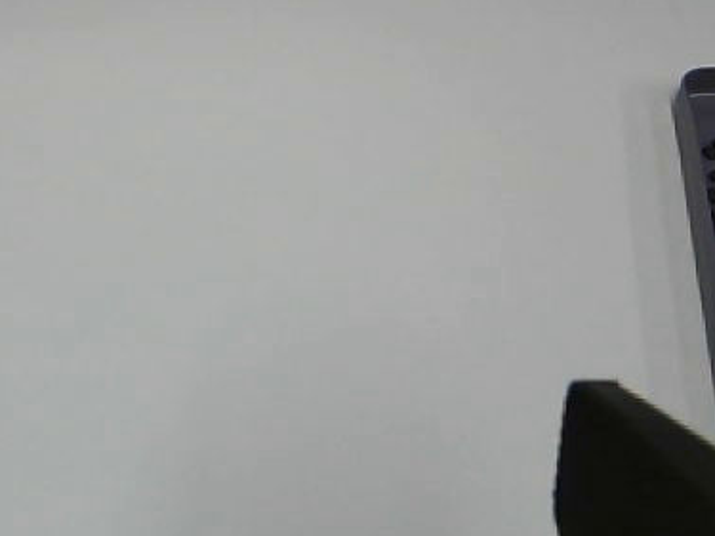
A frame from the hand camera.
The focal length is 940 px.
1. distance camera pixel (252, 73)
53.3 cm
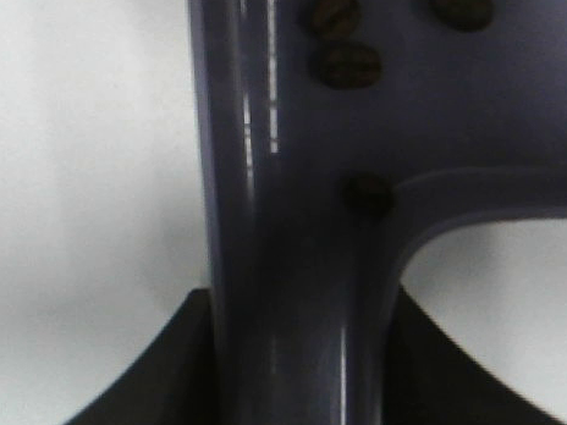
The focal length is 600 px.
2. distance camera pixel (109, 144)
11.1 cm
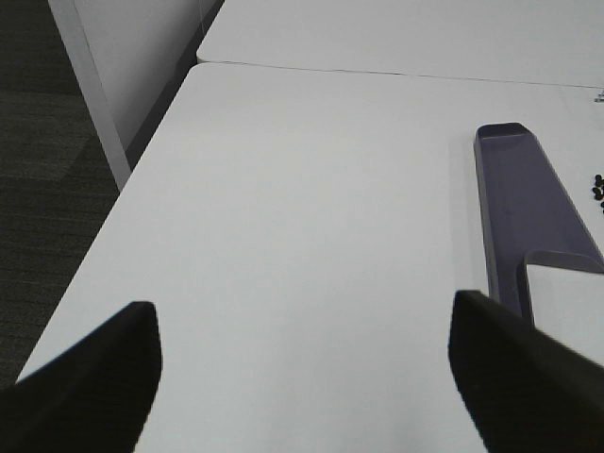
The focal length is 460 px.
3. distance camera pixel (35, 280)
121.4 cm
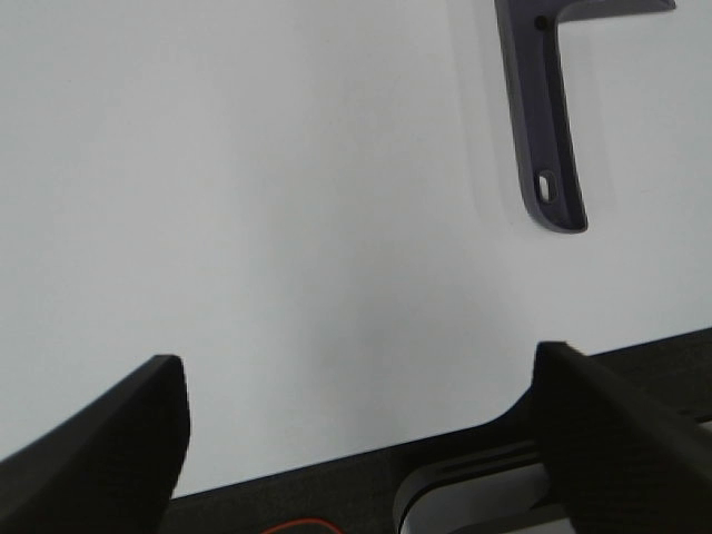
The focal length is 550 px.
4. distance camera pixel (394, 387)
32.3 cm
